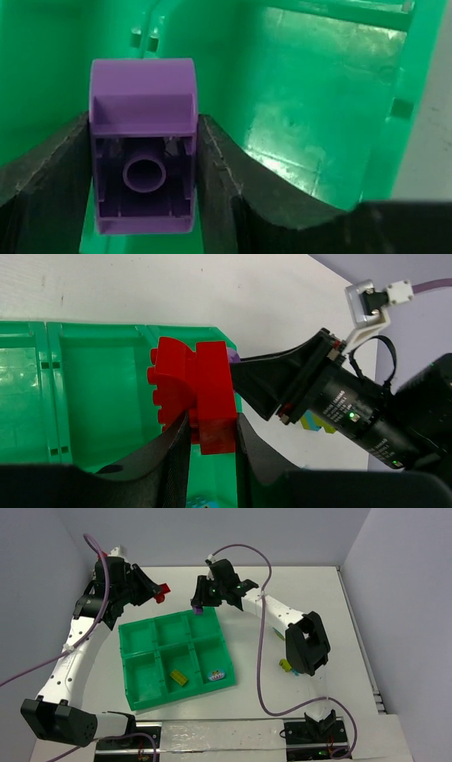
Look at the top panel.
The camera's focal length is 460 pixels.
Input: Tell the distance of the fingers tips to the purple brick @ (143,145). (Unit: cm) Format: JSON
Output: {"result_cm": 0.8}
